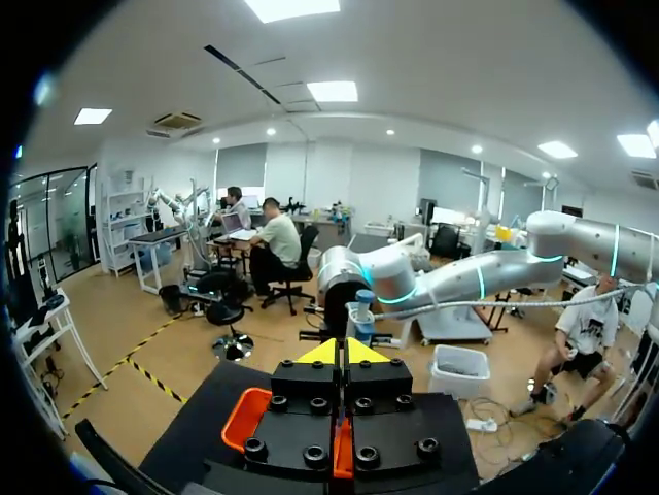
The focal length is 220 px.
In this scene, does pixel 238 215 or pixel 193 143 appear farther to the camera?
pixel 193 143

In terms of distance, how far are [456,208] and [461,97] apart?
3314mm

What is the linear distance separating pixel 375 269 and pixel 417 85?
8.366 feet

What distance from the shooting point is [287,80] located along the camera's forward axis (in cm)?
192.0

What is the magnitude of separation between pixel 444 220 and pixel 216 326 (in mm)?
4573

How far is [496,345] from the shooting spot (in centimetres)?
168.4

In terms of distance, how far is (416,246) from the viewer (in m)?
2.006

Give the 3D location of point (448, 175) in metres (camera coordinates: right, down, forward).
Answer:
(2.612, -1.953, 4.531)

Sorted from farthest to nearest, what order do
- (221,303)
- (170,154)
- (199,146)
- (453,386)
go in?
1. (199,146)
2. (170,154)
3. (221,303)
4. (453,386)

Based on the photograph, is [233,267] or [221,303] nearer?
[221,303]

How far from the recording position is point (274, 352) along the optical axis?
5.383 ft

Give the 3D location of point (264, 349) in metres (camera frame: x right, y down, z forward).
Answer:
(-0.638, 0.777, 1.659)

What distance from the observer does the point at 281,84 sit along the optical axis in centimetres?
198.9

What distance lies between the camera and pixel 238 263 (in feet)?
8.899

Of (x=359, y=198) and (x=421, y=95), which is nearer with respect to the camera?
(x=421, y=95)

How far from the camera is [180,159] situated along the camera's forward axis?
388.9cm

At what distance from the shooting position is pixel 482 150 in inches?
132.52

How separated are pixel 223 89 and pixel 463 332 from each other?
3.880m

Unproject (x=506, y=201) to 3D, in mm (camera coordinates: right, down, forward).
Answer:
(4376, -1462, 4390)

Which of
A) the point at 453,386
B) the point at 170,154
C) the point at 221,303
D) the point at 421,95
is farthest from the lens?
the point at 170,154

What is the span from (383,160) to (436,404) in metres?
4.975

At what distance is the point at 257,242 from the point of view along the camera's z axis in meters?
2.071

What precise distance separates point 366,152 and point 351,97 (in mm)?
2328
